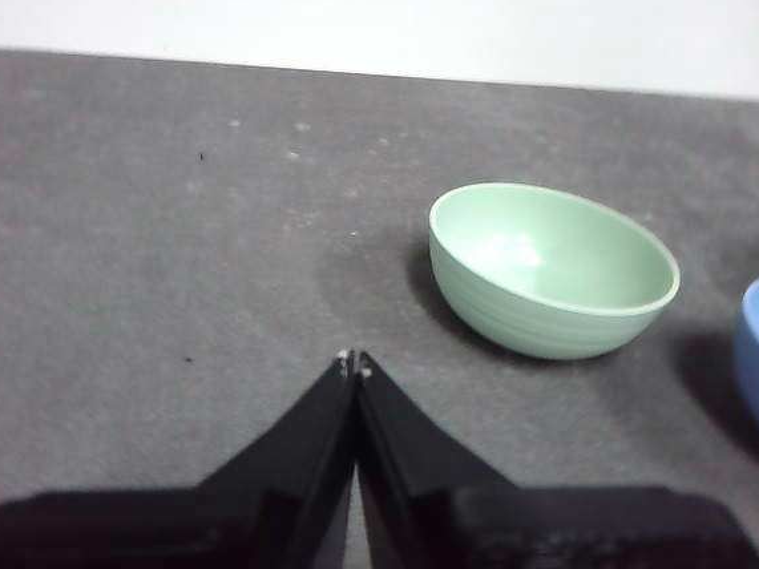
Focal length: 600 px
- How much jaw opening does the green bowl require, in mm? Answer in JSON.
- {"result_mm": 120}
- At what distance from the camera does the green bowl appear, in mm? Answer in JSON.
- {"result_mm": 388}
